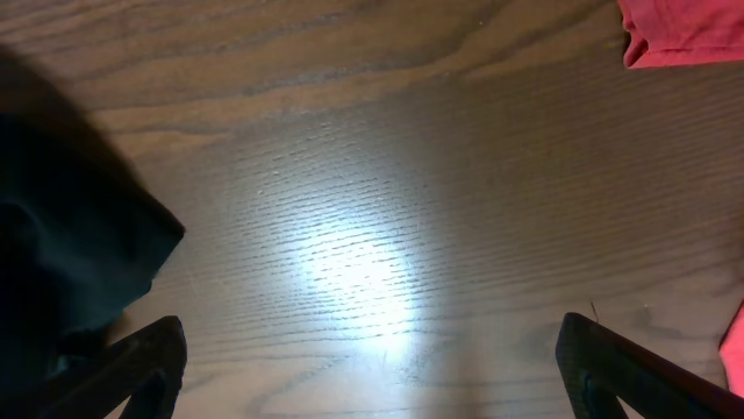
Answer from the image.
On which side, left or right, of the fingers is the black fabric at x=91, y=236?
Answer:
left
tcp to the black fabric at x=91, y=236 along the approach axis, how far
[metres]
Answer:
0.132
